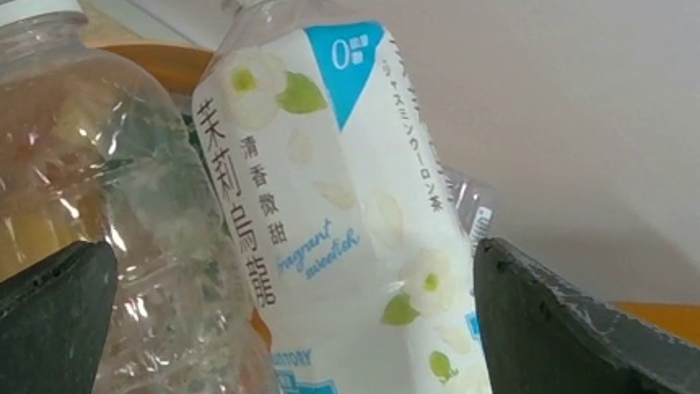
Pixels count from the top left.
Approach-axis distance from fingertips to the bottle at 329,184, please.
1.1 in.
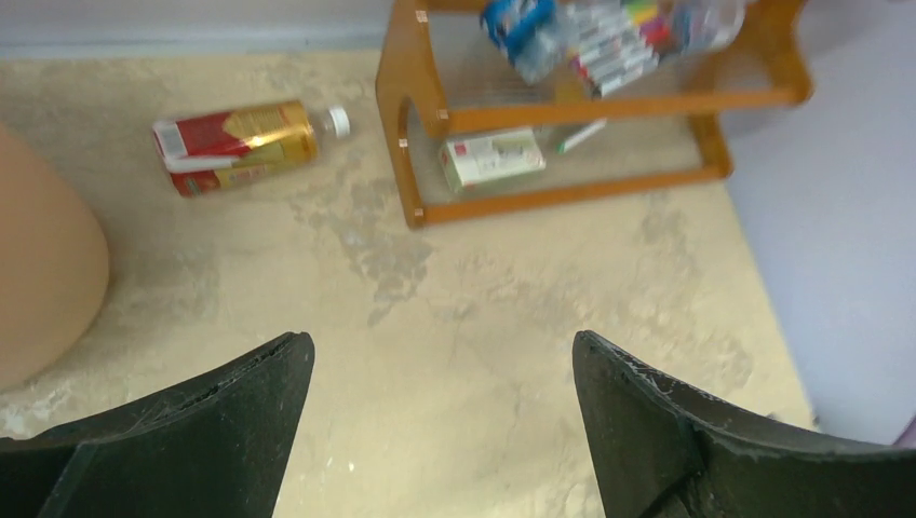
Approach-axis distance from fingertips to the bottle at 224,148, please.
11.3 in.
